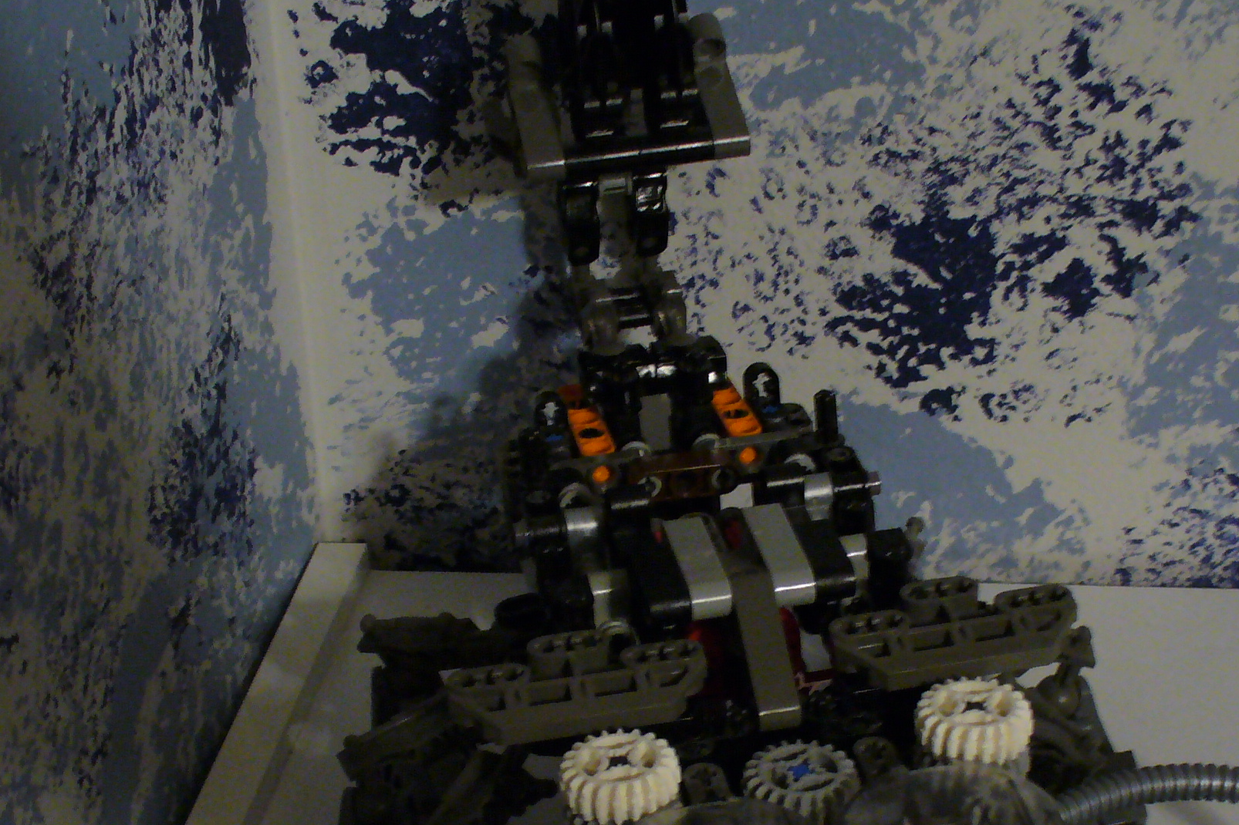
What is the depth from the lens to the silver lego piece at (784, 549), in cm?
45.4
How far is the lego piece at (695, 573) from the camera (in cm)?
45.2
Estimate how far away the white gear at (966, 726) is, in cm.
42.3
